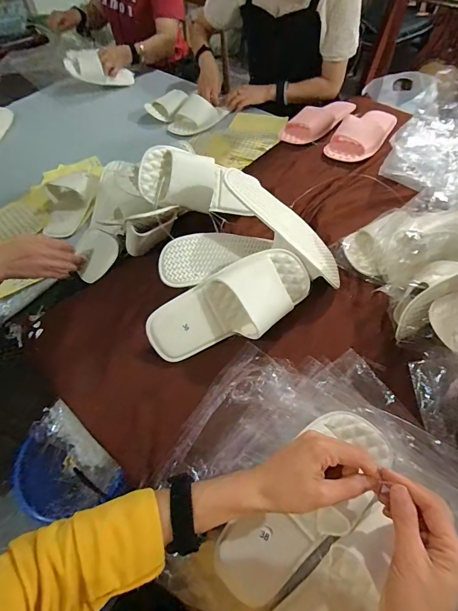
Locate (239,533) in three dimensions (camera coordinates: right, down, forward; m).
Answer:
(0.011, 0.246, 0.377)

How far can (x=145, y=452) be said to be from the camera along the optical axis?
0.436 m

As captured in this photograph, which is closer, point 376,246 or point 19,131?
point 376,246

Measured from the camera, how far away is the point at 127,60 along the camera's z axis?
4.034ft

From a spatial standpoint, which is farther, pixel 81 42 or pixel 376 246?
pixel 81 42

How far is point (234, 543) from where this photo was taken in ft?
1.226

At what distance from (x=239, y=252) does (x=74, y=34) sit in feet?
4.994

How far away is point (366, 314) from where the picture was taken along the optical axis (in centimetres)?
55.2

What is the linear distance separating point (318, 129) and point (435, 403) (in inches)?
26.32

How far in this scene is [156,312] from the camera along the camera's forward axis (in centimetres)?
49.8

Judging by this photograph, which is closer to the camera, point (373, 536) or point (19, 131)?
point (373, 536)

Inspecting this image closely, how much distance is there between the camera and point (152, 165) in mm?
586

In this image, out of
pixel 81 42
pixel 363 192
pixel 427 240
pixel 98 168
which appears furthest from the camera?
pixel 81 42

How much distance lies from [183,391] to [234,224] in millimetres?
322

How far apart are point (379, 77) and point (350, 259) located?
1.006 m

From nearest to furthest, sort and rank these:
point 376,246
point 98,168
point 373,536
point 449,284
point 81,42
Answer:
point 373,536
point 449,284
point 376,246
point 98,168
point 81,42

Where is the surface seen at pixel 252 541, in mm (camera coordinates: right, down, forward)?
(25, 252, 374)

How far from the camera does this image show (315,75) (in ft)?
3.497

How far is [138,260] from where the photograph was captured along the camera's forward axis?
611 mm

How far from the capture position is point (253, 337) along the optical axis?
20.25 inches

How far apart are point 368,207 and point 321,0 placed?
26.09 inches

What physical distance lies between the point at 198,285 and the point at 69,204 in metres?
0.528

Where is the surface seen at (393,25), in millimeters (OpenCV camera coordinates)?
(542, -921, 1150)
